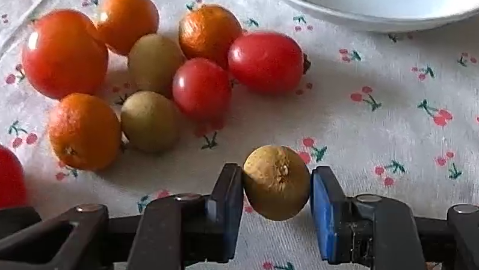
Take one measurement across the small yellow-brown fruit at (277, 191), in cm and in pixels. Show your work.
True span ≈ 2.4 cm
Opposite edges: (273, 146), (281, 221)
Apparent span = √((281 − 273)² + (221 − 146)²) = 75 px
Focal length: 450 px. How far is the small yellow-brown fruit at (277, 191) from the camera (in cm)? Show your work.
Distance = focal length × true span ÷ apparent span = 450 × 2.4 ÷ 75 = 14.4 cm
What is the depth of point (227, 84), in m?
0.20
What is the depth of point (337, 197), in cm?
11.1
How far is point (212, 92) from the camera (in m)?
0.19
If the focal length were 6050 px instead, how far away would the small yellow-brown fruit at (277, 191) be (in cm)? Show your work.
Distance = focal length × true span ÷ apparent span = 6050 × 2.4 ÷ 75 = 193.6 cm
